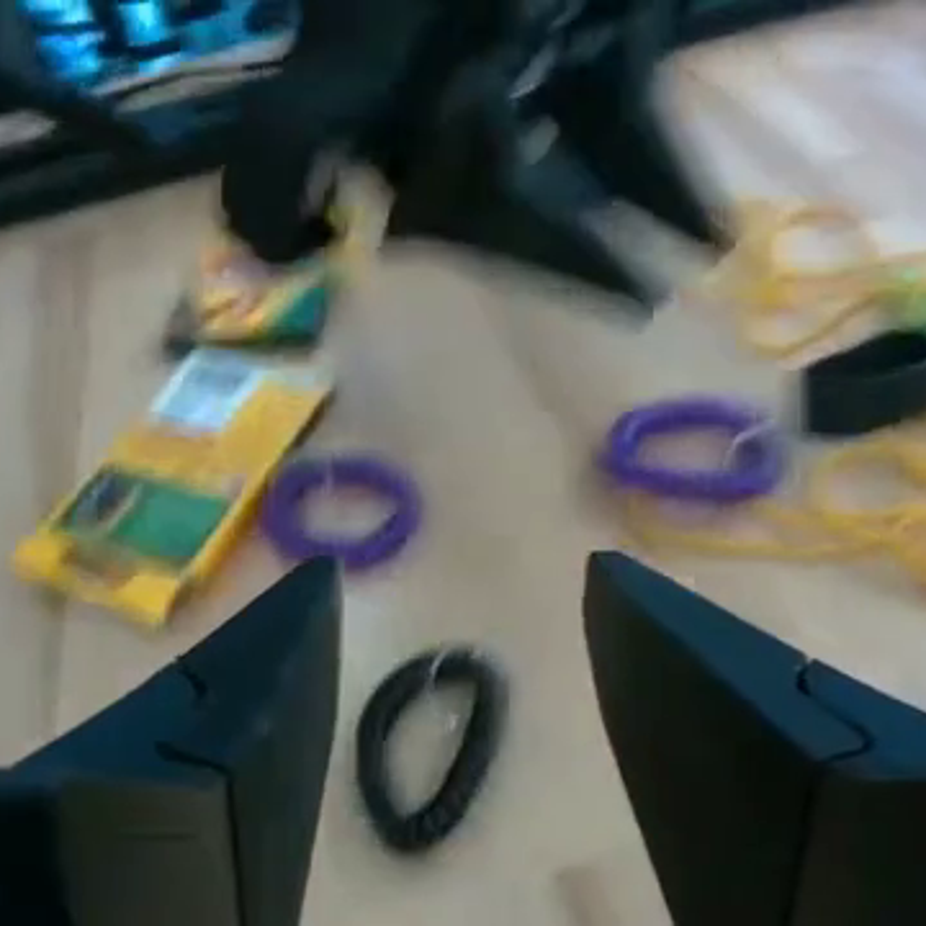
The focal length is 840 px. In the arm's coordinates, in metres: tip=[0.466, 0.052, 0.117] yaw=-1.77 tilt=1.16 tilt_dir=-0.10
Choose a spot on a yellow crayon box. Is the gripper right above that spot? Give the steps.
Yellow crayon box: pixel (129, 544)
Where the gripper would land: (569, 912)
Gap right in the picture ≈ -0.132 m
Gap up in the picture ≈ 0.119 m
Picture right, in the arm's axes = (cos(yaw), sin(yaw)) = (cos(-1.77), sin(-1.77)) = (-0.198, -0.980)
Picture up, in the arm's axes = (-sin(yaw), cos(yaw)) = (0.980, -0.198)
Move = gap right × picture right + gap up × picture up = -0.132 × (-0.198, -0.980) + 0.119 × (0.980, -0.198) = (0.143, 0.106) m
Goal = tip + move = (0.466, 0.052) + (0.143, 0.106) = (0.609, 0.158) m
Distance to move = √(0.143² + 0.106²) = 0.178 m
Lined up (within 0.02 m)? 0.178 ≥ 0.02, so no
